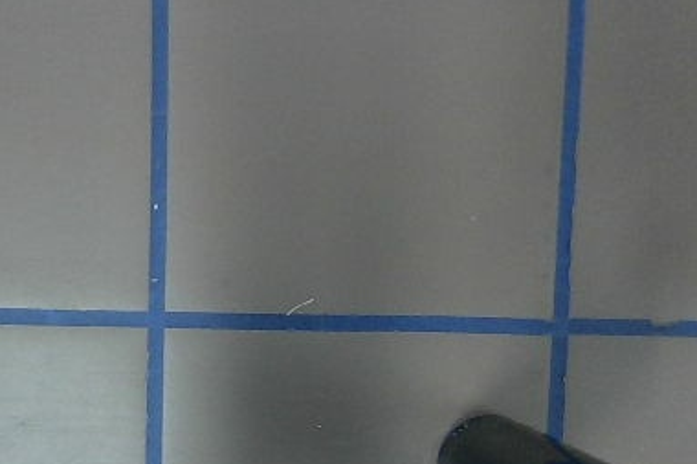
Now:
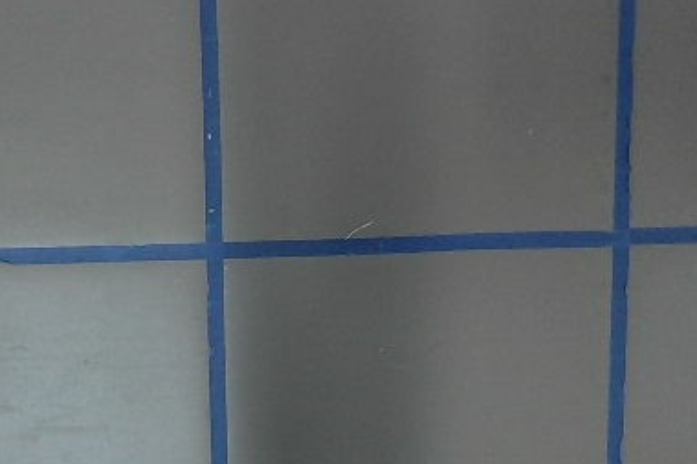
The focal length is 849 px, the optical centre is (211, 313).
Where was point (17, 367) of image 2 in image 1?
out of view
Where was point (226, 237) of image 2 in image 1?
[168, 307]
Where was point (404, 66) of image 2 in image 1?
[352, 148]
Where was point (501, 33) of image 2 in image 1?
[449, 121]
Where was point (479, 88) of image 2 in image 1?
[425, 173]
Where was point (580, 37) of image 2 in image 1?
[526, 128]
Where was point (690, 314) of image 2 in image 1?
[627, 405]
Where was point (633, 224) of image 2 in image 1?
[572, 314]
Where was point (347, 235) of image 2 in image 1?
[289, 311]
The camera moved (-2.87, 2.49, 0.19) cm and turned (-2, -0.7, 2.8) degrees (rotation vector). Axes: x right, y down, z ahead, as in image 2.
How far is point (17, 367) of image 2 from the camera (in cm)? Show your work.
Match in image 1: out of view, so can't triangulate
Estimated depth ≈ 51.1 cm
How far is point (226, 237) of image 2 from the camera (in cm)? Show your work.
Match in image 1: (168, 307)
Lens distortion: small
With the camera's turn undone = (168, 307) rotated by (2, 0.7, -2.8) degrees = (177, 279)
Parallax in x = 177 − 226 = -49 px
Pixels from centre = 177 − 211 = -34 px
Depth = (focal length × move right − pixels from centre × move ahead) / parallax = (849 × (-2.87) − (-34) × 0.19) / (-49) = (-2436.63 − (-6.46)) / (-49) = -2430.17 / (-49) = 49.6 cm
